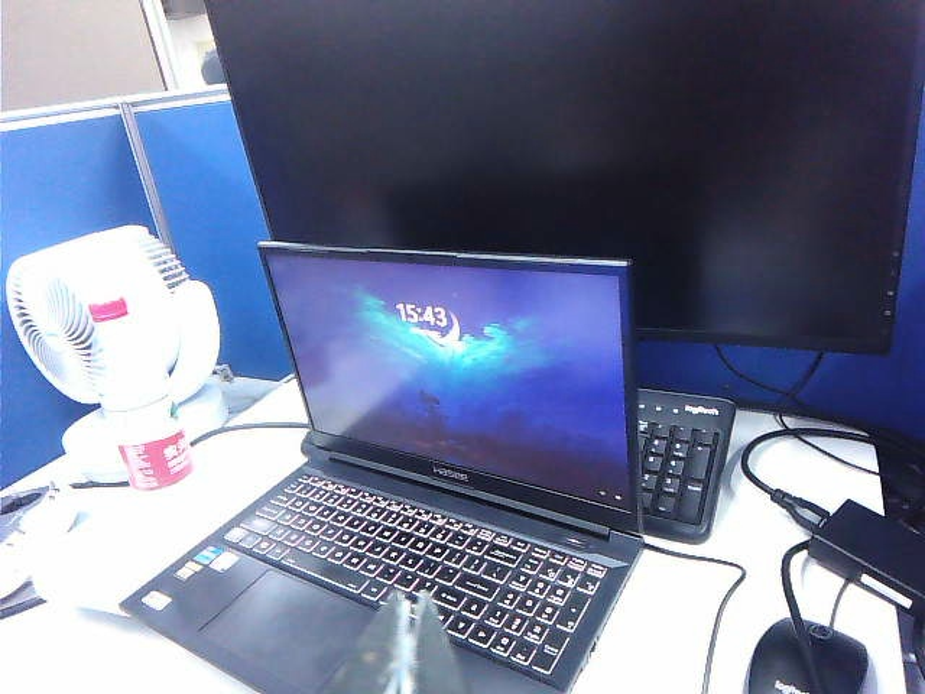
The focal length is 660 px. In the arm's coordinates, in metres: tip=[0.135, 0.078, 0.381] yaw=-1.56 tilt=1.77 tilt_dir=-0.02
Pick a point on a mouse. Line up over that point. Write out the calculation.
Mouse: at (808, 662)
Where the gripper would land: below the image
Error right in the image ≈ 0.174 m
Error up in the image ≈ 0.226 m
Image right, in the arm's axes = (cos(yaw), sin(yaw)) = (cos(-1.56), sin(-1.56)) = (0.011, -1.000)
Image up, in the arm's axes = (-sin(yaw), cos(yaw)) = (1.000, 0.011)
Move = error right · image right + error up · image up = 0.174 · (0.011, -1.000) + 0.226 · (1.000, 0.011) = (0.228, -0.172) m
New position = tip + move = (0.135, 0.078) + (0.228, -0.172) = (0.363, -0.094) m
Length of the move = √(0.228² + (-0.172)²) = 0.286 m
Lined up already (within 0.02 m)? 0.286 ≥ 0.02, so no
